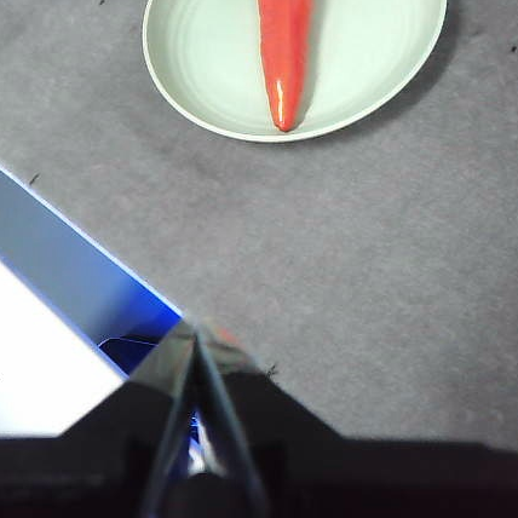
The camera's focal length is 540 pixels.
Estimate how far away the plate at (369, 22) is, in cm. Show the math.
True size ≈ 19.2 cm
Edges: (142, 39), (437, 39)
Size in pixels = 437 − 142 = 295 px
Depth = focal length × true size ÷ size in pixels = 540 × 19.2 ÷ 295 = 35.1 cm
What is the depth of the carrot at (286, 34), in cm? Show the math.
True size ≈ 3.1 cm
Edges: (259, 34), (308, 34)
Size in pixels = 308 − 259 = 49 px
Depth = focal length × true size ÷ size in pixels = 540 × 3.1 ÷ 49 = 34.2 cm
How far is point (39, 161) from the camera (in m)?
0.40
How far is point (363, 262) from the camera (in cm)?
31.9
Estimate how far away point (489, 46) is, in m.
0.34
